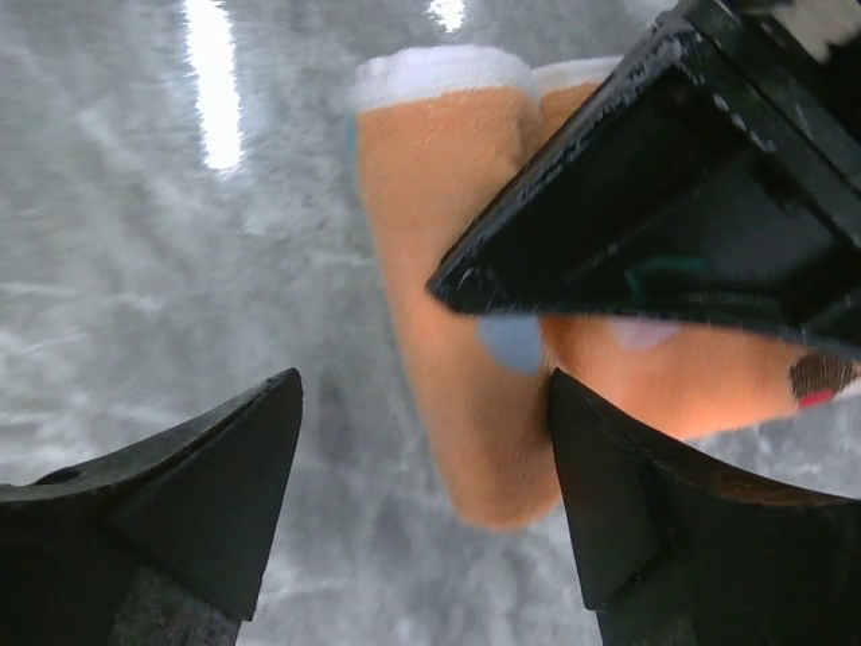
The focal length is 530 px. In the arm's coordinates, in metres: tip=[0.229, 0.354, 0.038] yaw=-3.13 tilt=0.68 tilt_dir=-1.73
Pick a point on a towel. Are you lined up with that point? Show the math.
Towel: pixel (452, 120)
Spot straight below the gripper: (422, 385)
Error right in the picture: about 0.007 m
Error up in the picture: about 0.070 m
Picture right, in the arm's axes = (cos(yaw), sin(yaw)) = (cos(-3.13), sin(-3.13)) = (-1.000, -0.012)
Picture up, in the arm's axes = (-sin(yaw), cos(yaw)) = (0.012, -1.000)
Move = error right * picture right + error up * picture up = 0.007 * (-1.000, -0.012) + 0.070 * (0.012, -1.000) = (-0.006, -0.070) m
Goal = tip + move = (0.229, 0.354) + (-0.006, -0.070) = (0.223, 0.284) m
Distance to move = sqrt((-0.006)^2 + (-0.070)^2) = 0.070 m
Lined up (within 0.02 m)? 0.070 >= 0.02, so no
